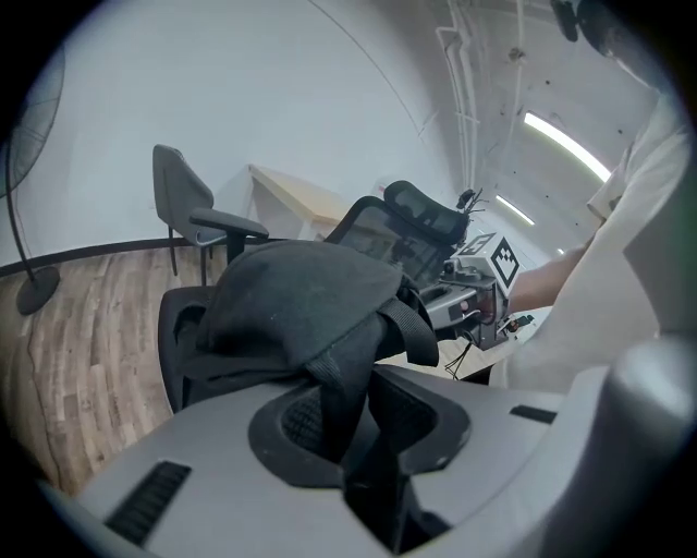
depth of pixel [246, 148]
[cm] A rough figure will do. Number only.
89
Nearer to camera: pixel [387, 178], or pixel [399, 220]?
pixel [399, 220]
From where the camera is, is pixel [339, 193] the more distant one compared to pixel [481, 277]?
Yes
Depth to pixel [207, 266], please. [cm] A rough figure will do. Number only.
101
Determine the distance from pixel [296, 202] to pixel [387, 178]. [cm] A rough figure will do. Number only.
203
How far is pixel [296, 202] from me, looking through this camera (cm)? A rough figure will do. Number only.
67
